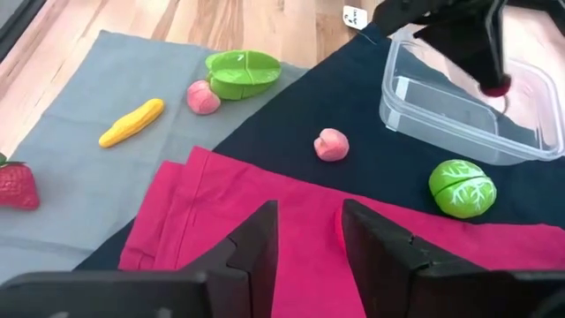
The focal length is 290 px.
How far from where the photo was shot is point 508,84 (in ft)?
0.778

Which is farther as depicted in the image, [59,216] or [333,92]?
[333,92]

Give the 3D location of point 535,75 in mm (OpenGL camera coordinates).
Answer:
(284, 97, -321)

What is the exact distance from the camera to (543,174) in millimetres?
298

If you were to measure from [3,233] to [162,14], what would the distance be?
0.268 m

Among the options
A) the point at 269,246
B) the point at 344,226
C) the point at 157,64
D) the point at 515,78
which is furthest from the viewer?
the point at 515,78

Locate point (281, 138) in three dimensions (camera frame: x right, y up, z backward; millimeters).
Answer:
(-3, 22, -273)

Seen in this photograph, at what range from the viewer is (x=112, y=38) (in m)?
0.308

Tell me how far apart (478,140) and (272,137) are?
188 millimetres

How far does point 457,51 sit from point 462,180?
0.349ft

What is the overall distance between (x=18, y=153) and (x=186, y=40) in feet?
0.626

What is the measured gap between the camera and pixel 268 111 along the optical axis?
28.6 cm

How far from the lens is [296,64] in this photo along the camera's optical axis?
0.328 m

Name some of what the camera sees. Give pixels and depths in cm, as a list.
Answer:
- red cloth (291, 222): 23.1 cm
- grey cloth (80, 199): 22.1 cm
- strawberry (18, 185): 20.0 cm

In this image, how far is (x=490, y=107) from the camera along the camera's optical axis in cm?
34.1

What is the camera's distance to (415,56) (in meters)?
0.357

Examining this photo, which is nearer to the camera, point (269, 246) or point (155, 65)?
point (269, 246)

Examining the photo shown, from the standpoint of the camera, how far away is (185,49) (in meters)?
0.315
